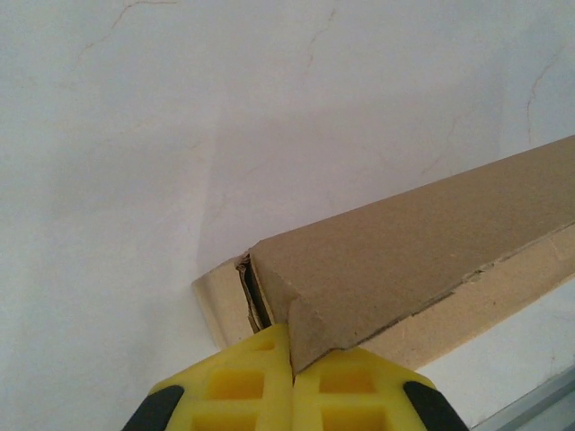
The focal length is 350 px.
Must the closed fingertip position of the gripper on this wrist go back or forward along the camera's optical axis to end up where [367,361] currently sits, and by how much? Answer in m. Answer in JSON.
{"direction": "back", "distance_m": 0.022}

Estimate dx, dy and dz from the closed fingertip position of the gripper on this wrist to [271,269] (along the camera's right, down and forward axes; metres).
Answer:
(-0.006, -0.020, 0.000)

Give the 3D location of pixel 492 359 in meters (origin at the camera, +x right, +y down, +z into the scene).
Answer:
(0.182, 0.128, 0.311)

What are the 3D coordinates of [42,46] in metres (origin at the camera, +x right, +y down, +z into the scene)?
(-0.178, -0.122, 0.254)

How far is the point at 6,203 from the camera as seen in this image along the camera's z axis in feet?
0.733

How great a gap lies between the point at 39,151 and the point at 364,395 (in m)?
0.264

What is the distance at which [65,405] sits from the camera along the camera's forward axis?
208mm

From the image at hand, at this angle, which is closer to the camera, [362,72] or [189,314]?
[189,314]

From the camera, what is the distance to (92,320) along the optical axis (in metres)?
0.223

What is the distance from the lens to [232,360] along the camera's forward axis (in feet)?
0.239

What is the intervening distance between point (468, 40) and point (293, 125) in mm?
257

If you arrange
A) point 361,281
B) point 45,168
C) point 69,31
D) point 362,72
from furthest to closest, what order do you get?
point 362,72
point 69,31
point 45,168
point 361,281

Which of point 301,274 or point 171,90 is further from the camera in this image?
point 171,90

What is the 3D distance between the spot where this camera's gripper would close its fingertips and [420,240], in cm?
4.6

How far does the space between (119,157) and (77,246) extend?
0.068m

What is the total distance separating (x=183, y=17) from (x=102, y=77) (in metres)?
0.088

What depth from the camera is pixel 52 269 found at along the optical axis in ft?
0.730

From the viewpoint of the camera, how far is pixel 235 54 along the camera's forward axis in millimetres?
302

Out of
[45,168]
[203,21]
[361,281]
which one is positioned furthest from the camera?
[203,21]

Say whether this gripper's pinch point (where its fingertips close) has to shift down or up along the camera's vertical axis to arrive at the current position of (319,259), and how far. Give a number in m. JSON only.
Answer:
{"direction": "up", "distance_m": 0.023}

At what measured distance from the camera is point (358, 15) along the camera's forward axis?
0.357 metres

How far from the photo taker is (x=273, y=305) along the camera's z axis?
9.4cm

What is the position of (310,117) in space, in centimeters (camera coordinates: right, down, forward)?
(2.0, -8.6, 31.0)

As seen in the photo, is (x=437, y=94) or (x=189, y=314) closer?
(x=189, y=314)

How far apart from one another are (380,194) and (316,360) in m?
0.258

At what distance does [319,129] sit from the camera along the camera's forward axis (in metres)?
0.310

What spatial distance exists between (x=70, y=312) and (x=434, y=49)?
41.4 centimetres
